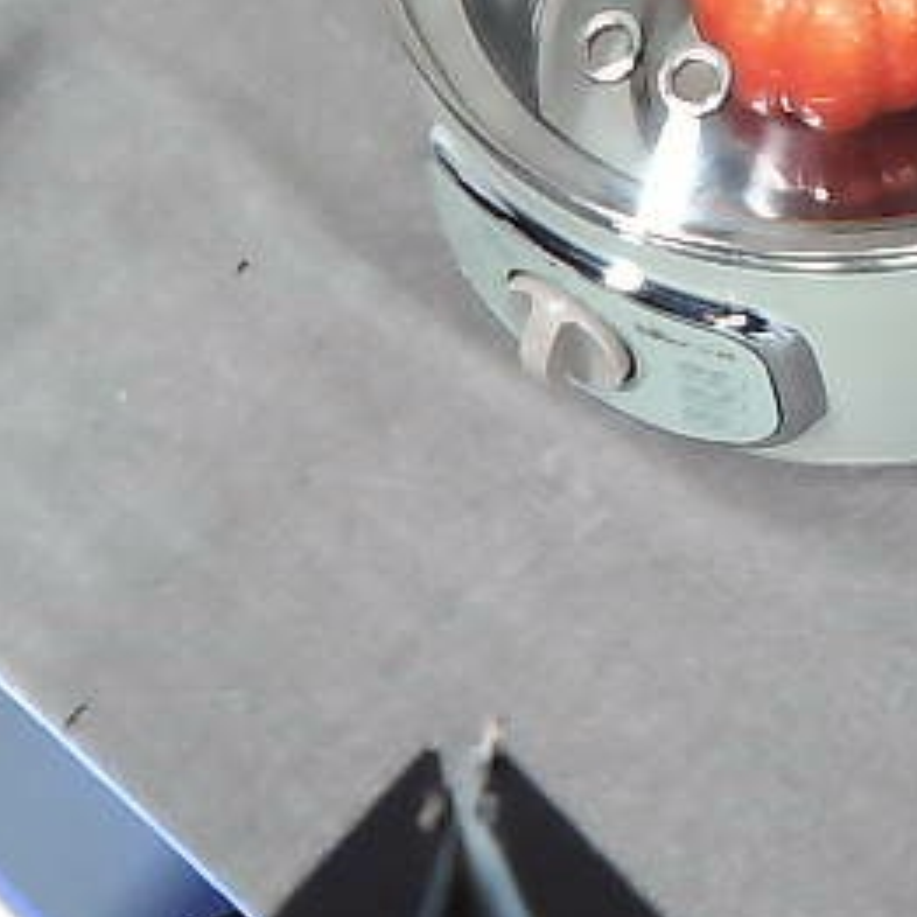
What's the grasp width for the knob @ (568, 341), in inches? 1.5 inches
